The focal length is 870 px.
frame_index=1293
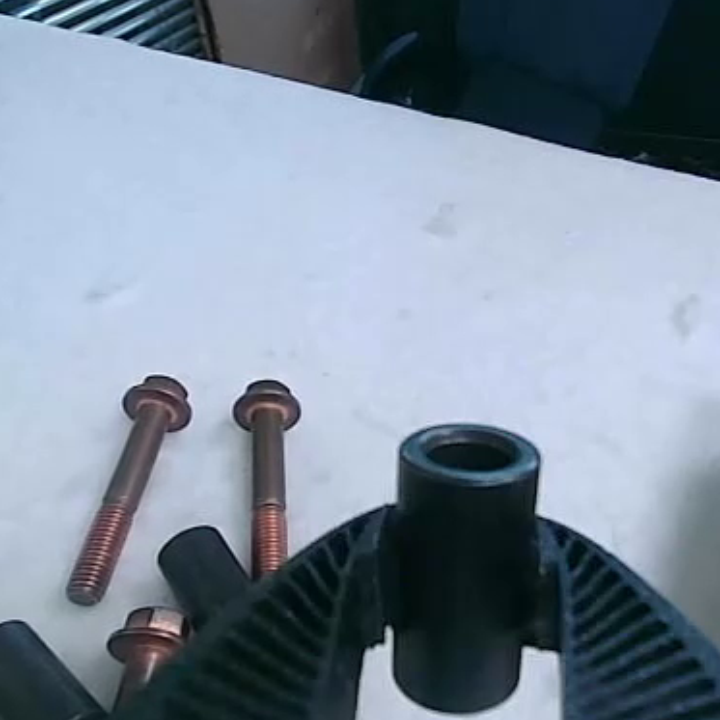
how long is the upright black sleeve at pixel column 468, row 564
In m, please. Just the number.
0.042
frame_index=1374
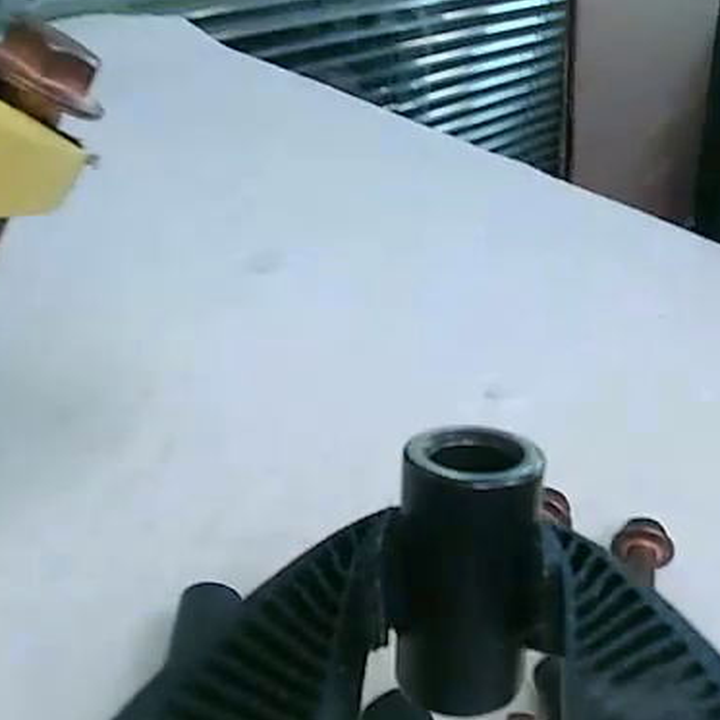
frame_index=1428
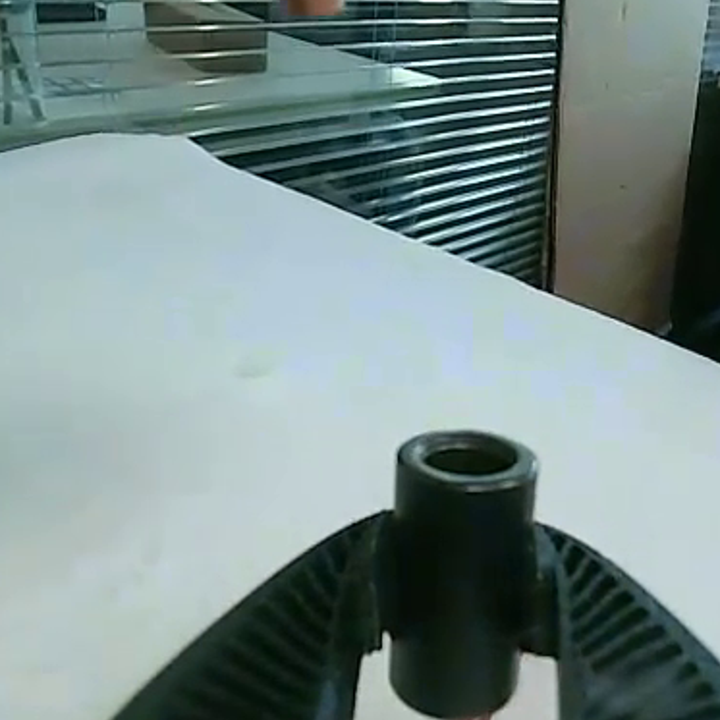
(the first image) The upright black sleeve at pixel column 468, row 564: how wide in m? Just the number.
0.022
